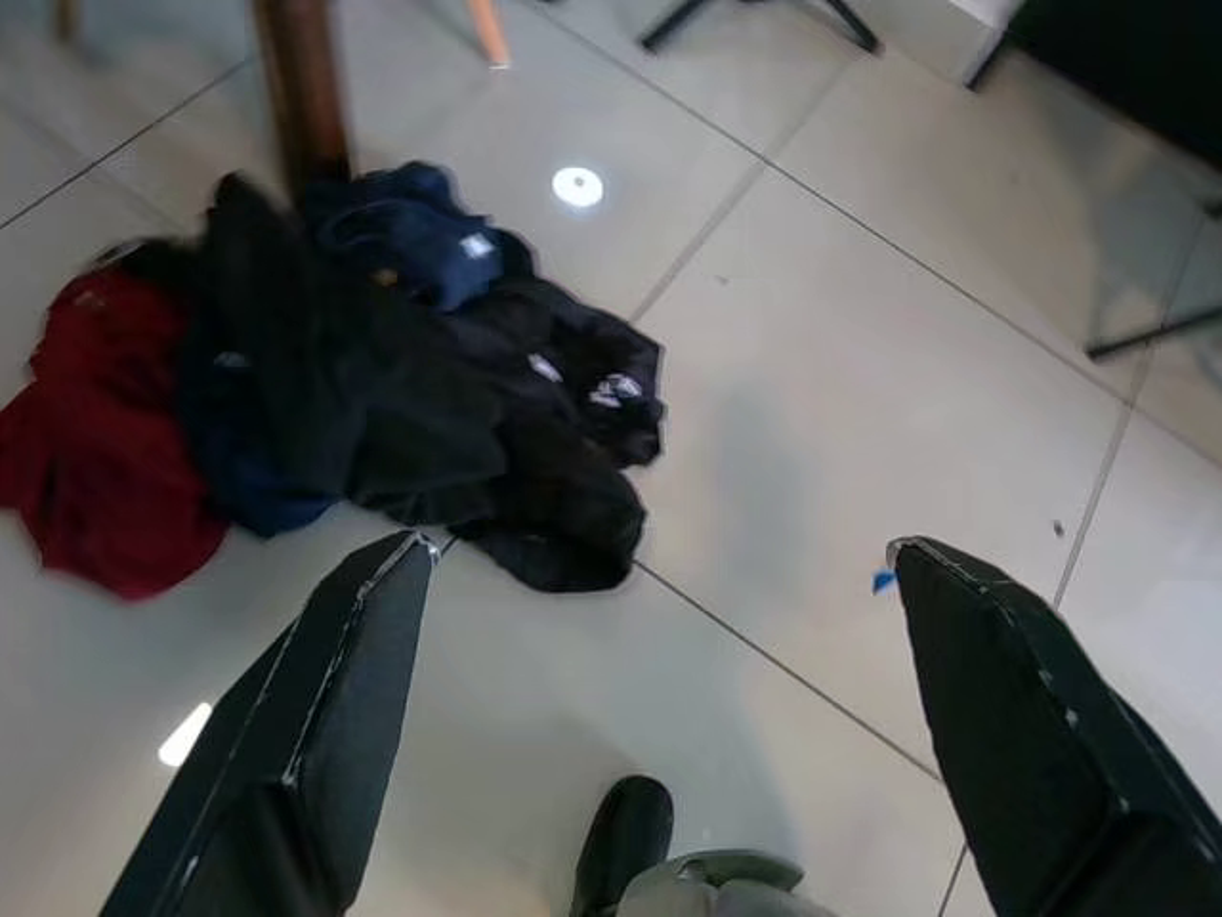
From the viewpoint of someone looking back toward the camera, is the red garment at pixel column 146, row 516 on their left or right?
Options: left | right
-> right
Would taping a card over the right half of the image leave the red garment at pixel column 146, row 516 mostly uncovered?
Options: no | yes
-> yes
